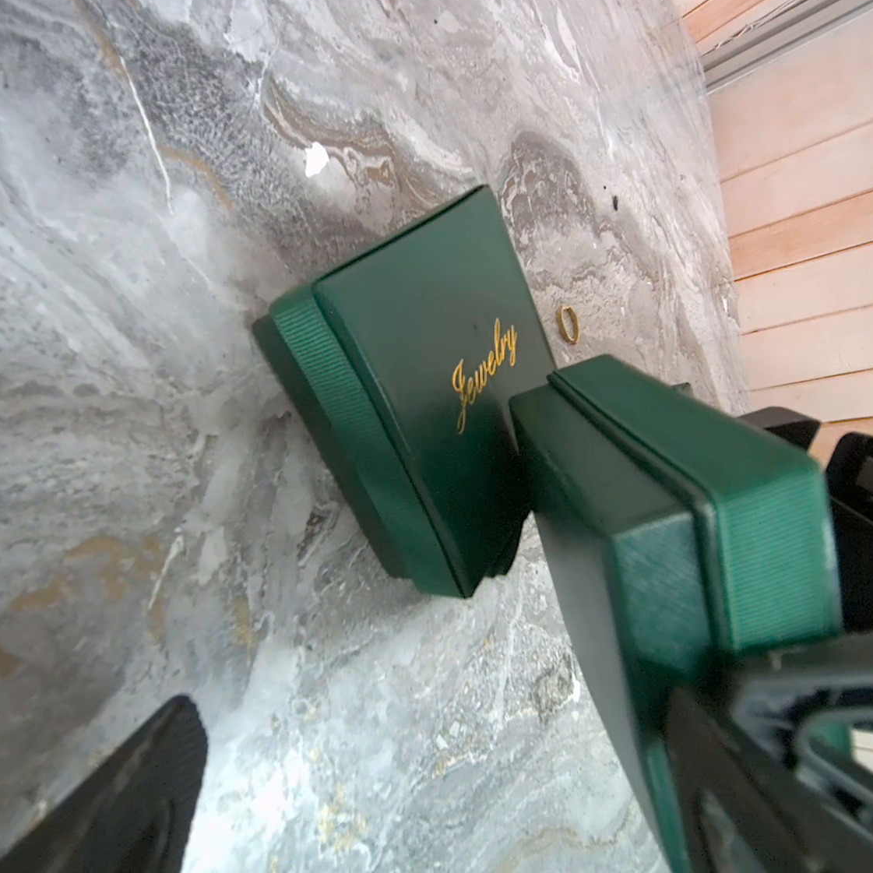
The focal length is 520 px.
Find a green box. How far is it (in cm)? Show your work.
Location: (402, 349)
Edges: (366, 252), (520, 530)
Span in the image = √((520 - 366)² + (530 - 252)²) = 318 px
True span ≈ 8.4 cm
Distance = focal length · true span / span in the image = 520 · 8.4 / 318 = 13.7 cm
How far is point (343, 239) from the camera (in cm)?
16.3
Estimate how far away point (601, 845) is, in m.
0.23
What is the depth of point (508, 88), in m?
0.26
